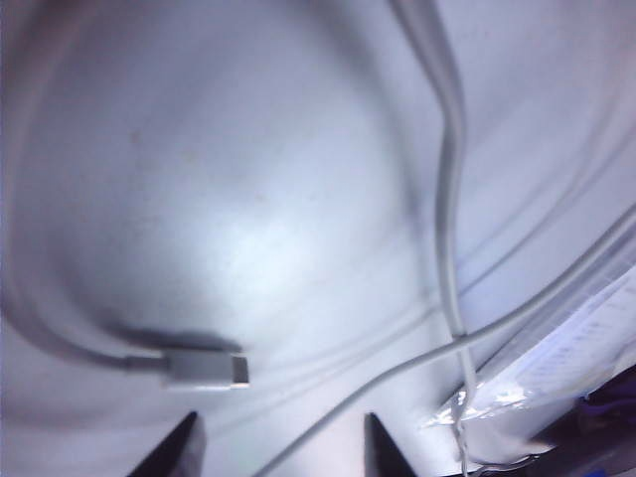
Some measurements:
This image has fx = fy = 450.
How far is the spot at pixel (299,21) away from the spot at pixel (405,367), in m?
Approx. 0.14 m.
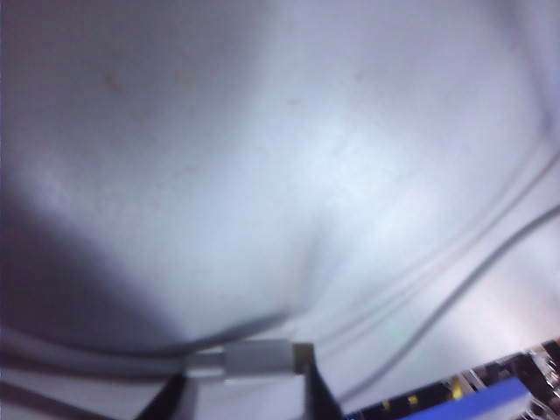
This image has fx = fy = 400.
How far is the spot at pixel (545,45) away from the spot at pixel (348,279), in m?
Approx. 0.07 m.
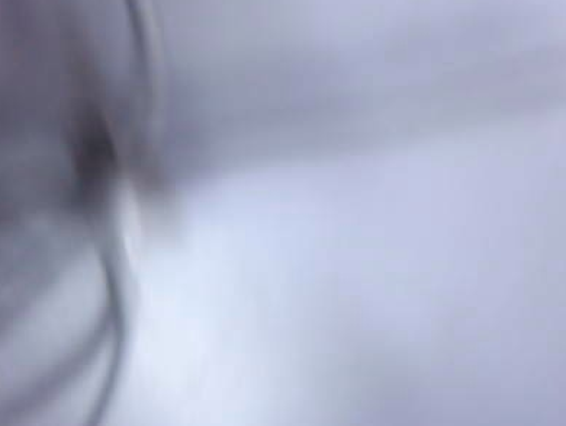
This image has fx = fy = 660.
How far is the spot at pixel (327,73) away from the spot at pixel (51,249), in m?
Approx. 0.06 m.
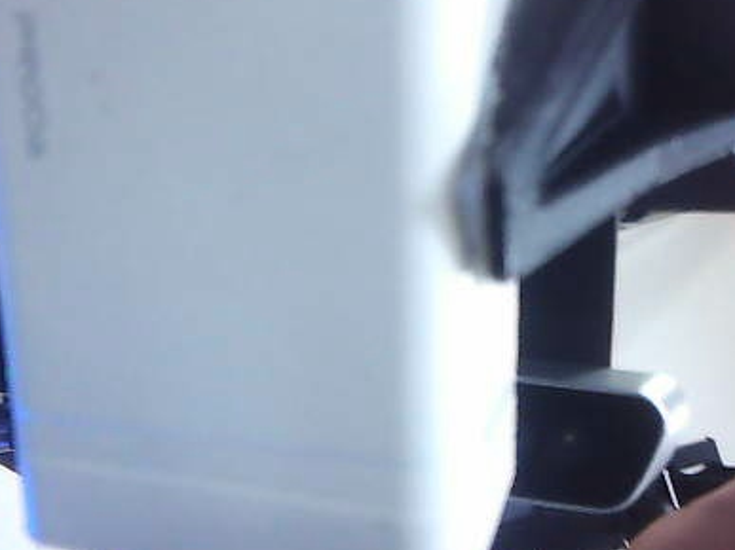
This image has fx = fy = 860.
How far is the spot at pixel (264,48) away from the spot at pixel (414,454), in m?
Approx. 0.04 m.
